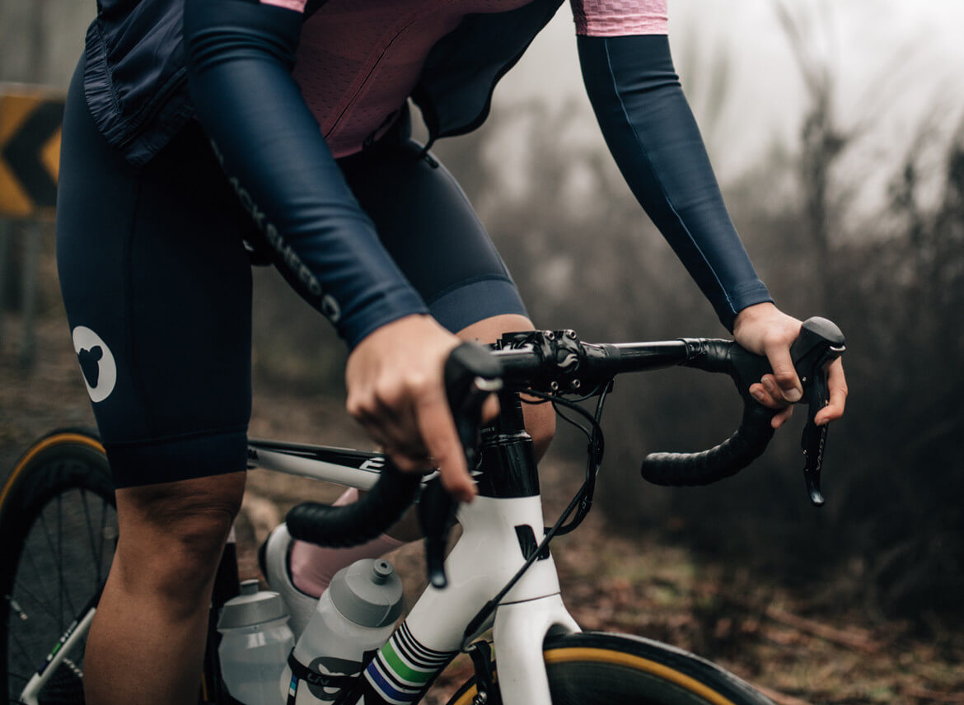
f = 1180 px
Between the navy arm warmer at [668, 165] and the point at [782, 365], how far is it in meters? Round it. Tell me briefly.
=> Roughly 0.23 m in a straight line.
Between the point at [819, 398] and the brake lever at [466, 418], how far is it in meters? Round it. Tell me briefly.
=> Roughly 0.37 m in a straight line.
Between the point at [651, 184] and the handlebar at [583, 375], how far is it in meters? Round it. Tell me briefly.
=> Roughly 0.26 m in a straight line.
What's the z-distance of the point at [616, 123] from the camera in meters? Round it. Tell me briefly.
=> It's roughly 1.15 m from the lens.
What is the depth value of the handlebar in meters? Round it. Tell me briefly.
=> Close to 0.96 m.
Is the brake lever at [466, 418] nearer the camera than the navy arm warmer at [668, 165] is?
=> yes
